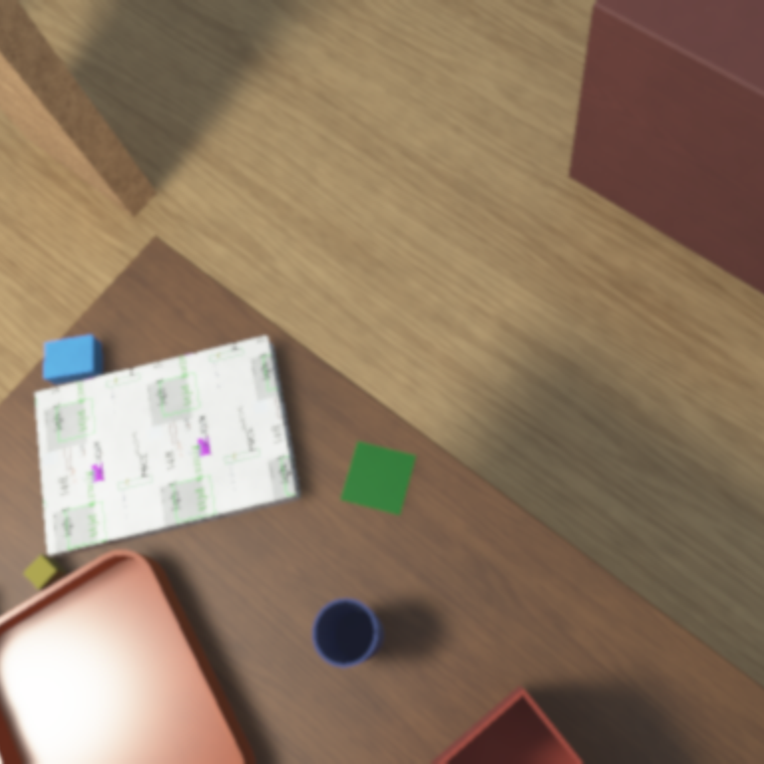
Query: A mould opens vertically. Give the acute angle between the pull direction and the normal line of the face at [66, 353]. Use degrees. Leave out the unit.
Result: 0
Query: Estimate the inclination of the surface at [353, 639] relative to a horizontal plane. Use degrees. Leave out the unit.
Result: 0
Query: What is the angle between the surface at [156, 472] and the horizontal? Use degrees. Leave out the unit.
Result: 0
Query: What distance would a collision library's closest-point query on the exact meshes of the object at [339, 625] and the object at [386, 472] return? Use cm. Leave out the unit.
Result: 9.2
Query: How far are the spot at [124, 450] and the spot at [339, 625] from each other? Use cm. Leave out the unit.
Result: 27.2
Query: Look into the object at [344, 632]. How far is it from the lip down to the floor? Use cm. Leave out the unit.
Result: 7.3
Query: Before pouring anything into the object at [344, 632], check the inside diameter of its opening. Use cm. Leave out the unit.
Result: 5.0
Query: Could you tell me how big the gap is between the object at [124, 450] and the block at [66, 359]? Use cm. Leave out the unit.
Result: 0.9
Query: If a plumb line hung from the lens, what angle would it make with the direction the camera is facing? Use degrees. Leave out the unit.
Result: 20
